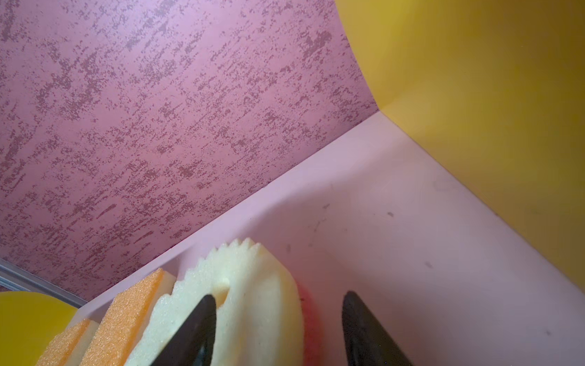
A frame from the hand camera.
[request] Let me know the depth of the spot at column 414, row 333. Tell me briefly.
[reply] Estimated at 100 millimeters.
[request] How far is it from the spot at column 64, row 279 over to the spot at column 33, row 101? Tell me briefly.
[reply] 470 millimeters or so.
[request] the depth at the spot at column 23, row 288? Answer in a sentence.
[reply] The depth is 529 millimeters.
